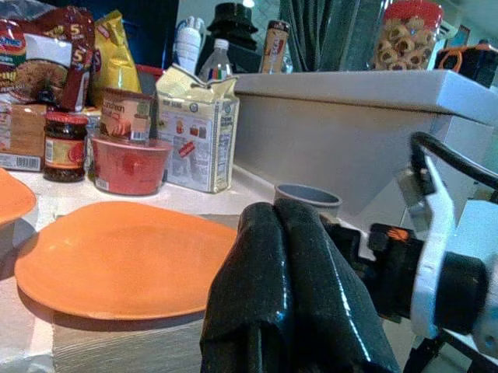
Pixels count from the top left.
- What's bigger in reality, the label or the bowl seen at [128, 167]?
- the bowl
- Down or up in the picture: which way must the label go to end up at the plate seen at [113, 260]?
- down
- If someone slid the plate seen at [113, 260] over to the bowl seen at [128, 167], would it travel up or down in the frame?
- up
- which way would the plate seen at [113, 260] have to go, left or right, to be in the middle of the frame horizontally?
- right
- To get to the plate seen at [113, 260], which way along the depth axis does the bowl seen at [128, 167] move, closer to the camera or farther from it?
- closer
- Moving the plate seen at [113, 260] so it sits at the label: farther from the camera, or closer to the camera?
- farther
